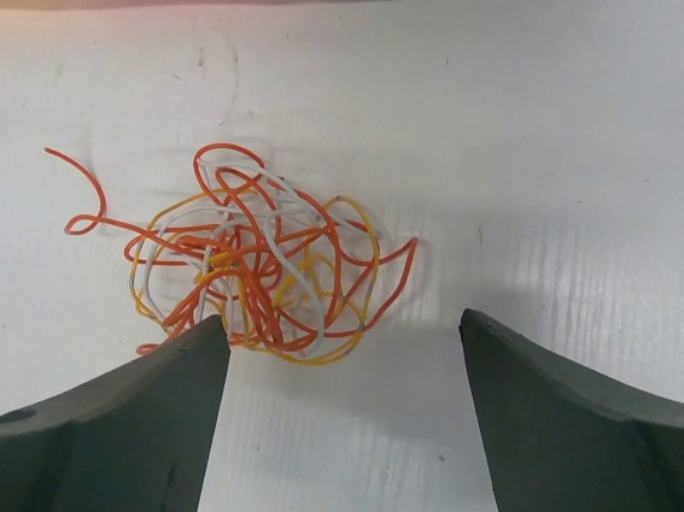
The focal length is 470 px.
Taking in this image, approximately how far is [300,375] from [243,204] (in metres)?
0.075

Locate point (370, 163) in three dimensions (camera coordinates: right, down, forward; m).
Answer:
(0.012, -0.038, 0.191)

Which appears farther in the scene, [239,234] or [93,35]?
[93,35]

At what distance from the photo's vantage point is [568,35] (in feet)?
0.581

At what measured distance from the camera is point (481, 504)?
0.171 m

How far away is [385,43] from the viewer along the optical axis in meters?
0.194

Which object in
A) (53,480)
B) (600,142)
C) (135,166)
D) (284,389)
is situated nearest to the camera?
(53,480)

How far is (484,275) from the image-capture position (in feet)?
0.582

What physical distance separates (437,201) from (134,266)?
136mm

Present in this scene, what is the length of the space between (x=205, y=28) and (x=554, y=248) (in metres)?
0.177

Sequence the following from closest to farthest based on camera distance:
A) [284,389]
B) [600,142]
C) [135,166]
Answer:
[600,142], [284,389], [135,166]

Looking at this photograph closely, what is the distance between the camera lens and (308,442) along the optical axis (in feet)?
0.617

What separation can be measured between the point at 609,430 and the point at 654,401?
0.019 metres

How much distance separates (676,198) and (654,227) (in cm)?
1.3

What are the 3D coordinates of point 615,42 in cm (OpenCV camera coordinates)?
(10.2, -7.9, 17.3)

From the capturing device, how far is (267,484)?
191mm

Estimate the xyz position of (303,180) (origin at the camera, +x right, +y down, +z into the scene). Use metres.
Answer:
(-0.016, -0.032, 0.197)

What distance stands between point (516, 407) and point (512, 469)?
0.016m

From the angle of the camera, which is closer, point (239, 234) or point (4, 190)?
point (239, 234)

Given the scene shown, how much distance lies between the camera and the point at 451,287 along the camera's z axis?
0.590 ft

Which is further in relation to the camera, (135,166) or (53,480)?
(135,166)

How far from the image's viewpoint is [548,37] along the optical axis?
0.179m

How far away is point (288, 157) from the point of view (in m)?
0.199
